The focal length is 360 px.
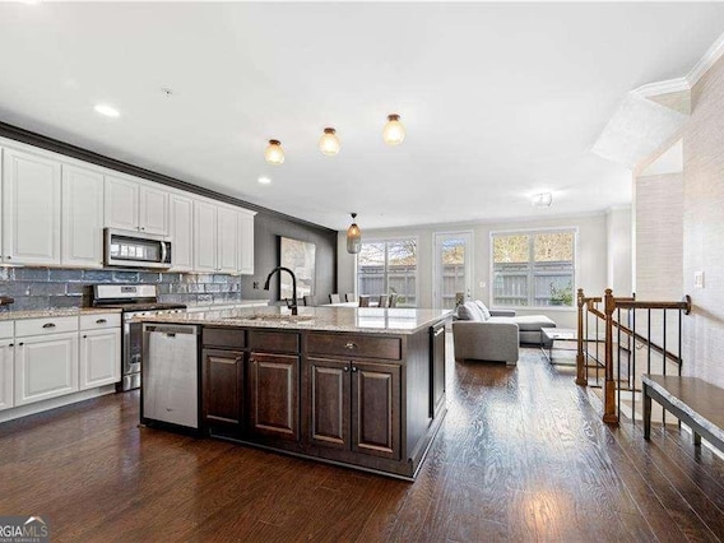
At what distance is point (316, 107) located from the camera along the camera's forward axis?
2.87 m

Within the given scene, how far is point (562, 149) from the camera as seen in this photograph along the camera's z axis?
3.71 metres

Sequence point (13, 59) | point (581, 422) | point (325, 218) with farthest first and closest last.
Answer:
1. point (325, 218)
2. point (581, 422)
3. point (13, 59)

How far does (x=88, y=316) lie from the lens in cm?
362

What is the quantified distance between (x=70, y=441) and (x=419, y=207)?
5559mm

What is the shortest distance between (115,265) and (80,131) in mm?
1374

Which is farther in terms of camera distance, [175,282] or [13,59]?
[175,282]

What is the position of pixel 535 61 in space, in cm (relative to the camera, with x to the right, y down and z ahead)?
(111, -133, 223)

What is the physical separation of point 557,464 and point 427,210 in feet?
17.3

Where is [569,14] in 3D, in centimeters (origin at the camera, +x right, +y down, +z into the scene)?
(109, -134, 183)

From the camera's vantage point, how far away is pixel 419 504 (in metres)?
1.84

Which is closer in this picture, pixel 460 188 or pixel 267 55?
pixel 267 55

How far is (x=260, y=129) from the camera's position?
3311mm

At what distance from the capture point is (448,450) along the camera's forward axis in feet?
7.92

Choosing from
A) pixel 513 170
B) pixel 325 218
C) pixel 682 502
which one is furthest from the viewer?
pixel 325 218

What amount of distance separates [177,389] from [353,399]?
57.7 inches

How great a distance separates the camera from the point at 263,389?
2.44 metres

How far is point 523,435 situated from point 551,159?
3022 millimetres

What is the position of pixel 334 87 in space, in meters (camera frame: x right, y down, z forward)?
(-0.19, -1.31, 2.56)

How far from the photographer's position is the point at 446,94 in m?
2.63

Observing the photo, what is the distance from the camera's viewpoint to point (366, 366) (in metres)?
2.15

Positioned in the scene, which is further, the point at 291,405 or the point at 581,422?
the point at 581,422

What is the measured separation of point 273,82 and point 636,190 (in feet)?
13.1
